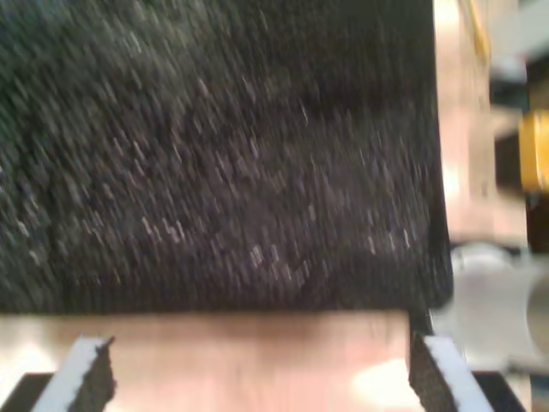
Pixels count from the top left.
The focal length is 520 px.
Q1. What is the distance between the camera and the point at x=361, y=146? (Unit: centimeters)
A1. Roughly 40.8cm.

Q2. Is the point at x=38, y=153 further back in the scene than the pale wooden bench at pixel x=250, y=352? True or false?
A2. False.

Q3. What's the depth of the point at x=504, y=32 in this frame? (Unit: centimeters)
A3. That's 57.5cm.

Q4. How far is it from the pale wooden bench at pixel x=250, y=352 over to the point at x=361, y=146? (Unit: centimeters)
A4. roughly 19.7cm

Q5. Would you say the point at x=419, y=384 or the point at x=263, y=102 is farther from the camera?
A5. The point at x=263, y=102 is more distant.

